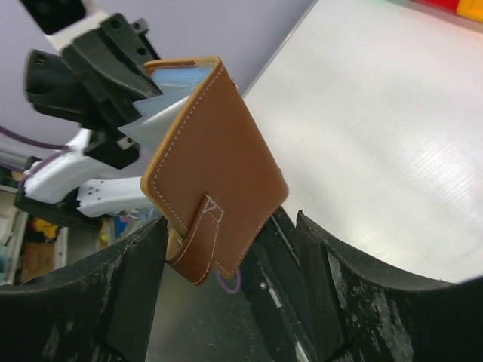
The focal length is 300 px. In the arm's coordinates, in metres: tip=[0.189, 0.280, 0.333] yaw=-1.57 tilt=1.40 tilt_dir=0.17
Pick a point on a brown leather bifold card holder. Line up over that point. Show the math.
Brown leather bifold card holder: pixel (213, 180)
Spot straight below the gripper: (231, 221)
Gap right in the picture ≈ 0.006 m (as if seen from straight overhead; perspective puts the point's pixel left of the landing spot)
Gap up in the picture ≈ 0.015 m
Picture right, in the arm's axes = (cos(yaw), sin(yaw)) = (cos(-1.57), sin(-1.57)) = (0.001, -1.000)
Picture up, in the arm's axes = (-sin(yaw), cos(yaw)) = (1.000, 0.001)
Move = gap right · picture right + gap up · picture up = 0.006 · (0.001, -1.000) + 0.015 · (1.000, 0.001) = (0.015, -0.006) m
New position = tip + move = (0.189, 0.280) + (0.015, -0.006) = (0.204, 0.274) m
Length of the move = √(0.015² + (-0.006)²) = 0.016 m
Lined up already (within 0.02 m)? 0.016 < 0.02, so yes
